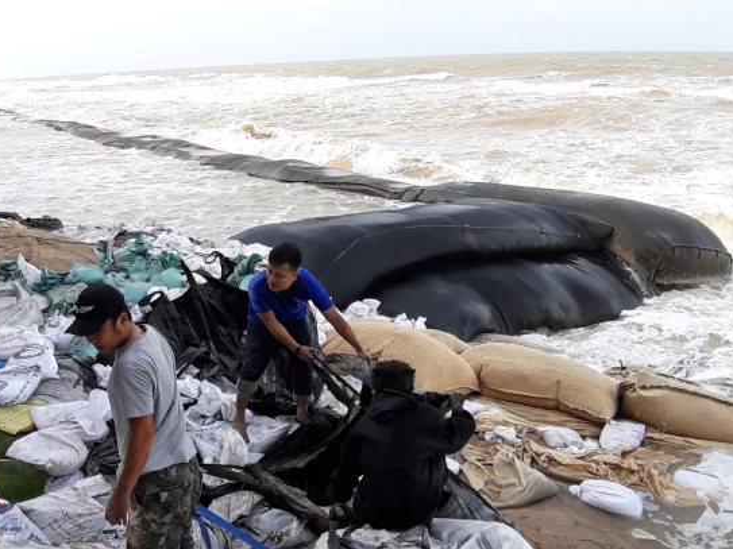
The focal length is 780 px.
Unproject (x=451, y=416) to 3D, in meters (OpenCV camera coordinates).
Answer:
(0.36, 0.61, 3.40)

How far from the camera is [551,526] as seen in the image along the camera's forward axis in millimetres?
4017

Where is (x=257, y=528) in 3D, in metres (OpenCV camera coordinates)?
(-0.50, 1.16, 3.48)

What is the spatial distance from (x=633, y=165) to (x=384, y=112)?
47.2 feet

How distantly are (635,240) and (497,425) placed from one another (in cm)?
513

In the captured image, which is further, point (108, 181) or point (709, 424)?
point (108, 181)

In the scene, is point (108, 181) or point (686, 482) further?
point (108, 181)

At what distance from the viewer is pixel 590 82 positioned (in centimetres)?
3666

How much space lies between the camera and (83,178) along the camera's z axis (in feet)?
57.6

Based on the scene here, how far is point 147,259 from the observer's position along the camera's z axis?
6.95 meters

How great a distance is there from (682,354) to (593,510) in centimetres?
359

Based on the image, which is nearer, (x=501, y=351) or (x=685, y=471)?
(x=685, y=471)

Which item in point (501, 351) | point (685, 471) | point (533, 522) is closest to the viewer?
point (533, 522)

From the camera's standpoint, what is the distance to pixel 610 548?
12.7ft

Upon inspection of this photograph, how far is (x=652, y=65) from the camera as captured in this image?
167ft

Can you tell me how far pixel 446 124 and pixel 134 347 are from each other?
23609 millimetres

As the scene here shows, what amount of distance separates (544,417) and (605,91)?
96.8 ft

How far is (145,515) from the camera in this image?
2677 mm

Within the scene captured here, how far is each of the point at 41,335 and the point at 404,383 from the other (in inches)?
117

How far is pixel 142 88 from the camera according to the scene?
60728 millimetres

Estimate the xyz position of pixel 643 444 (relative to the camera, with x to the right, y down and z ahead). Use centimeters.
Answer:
(177, 110, 520)

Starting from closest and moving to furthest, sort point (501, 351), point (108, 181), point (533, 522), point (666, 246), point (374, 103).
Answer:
point (533, 522) → point (501, 351) → point (666, 246) → point (108, 181) → point (374, 103)

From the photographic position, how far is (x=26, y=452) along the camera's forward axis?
3796 mm
